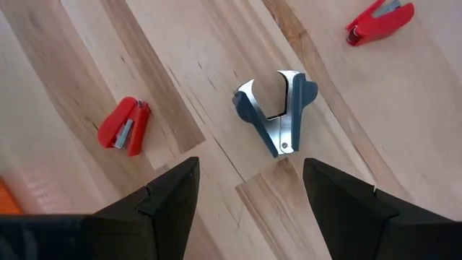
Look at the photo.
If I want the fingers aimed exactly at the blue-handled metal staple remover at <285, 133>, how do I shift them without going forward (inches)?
1.0 in to the right; 0.1 in up.

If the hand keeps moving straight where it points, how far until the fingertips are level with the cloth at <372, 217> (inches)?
Not visible.

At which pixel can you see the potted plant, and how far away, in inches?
No potted plant in view.

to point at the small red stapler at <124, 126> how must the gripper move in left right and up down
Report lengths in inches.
3.4 in to the left; 0.2 in up.

